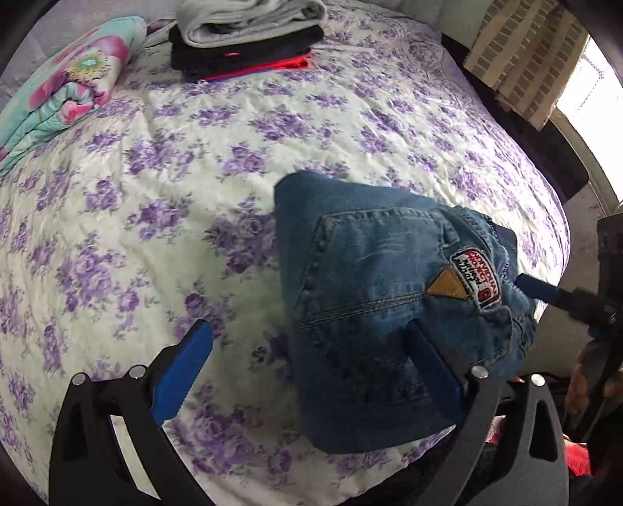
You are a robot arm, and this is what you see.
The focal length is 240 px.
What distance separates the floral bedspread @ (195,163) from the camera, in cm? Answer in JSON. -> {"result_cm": 21.5}
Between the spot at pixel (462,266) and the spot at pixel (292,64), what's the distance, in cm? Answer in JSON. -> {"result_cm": 44.2}
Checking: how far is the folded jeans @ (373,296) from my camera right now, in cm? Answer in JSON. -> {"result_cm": 11.3}
